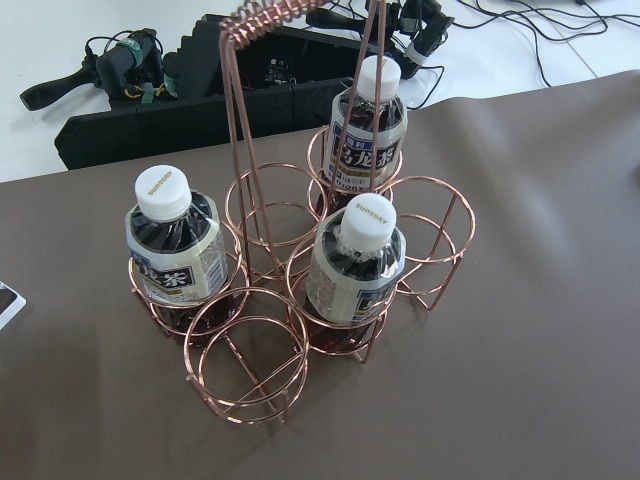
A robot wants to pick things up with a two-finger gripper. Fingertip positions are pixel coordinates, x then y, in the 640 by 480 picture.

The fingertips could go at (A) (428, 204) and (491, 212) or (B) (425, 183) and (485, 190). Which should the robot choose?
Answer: A

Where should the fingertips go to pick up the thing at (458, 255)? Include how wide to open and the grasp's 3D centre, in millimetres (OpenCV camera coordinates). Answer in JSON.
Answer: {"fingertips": [[456, 229], [483, 230]], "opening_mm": 29, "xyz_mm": [157, -13, 490]}

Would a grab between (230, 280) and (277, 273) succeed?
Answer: No

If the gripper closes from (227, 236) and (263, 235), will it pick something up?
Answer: Yes

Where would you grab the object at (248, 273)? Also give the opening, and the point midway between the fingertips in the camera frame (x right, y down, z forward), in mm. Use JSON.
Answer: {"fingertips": [[231, 239], [259, 236]], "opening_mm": 28, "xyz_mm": [-74, -4, 458]}

